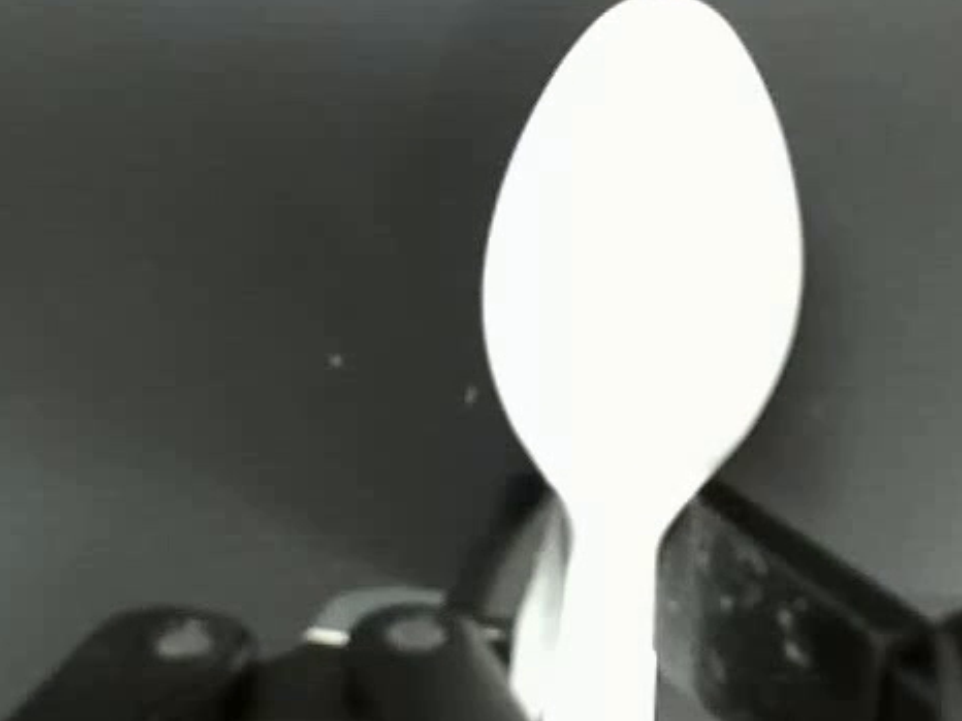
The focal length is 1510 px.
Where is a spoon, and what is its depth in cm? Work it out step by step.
Position in the image: (640, 242)
Edges: (487, 365), (742, 442)
Size in the image = √((742 − 487)² + (442 − 365)²) = 266 px
True size ≈ 2.8 cm
Depth = focal length × true size ÷ size in the image = 1510 × 2.8 ÷ 266 = 15.9 cm
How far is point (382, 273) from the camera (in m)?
0.163
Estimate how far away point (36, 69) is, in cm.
15.8
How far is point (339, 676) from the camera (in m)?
0.120
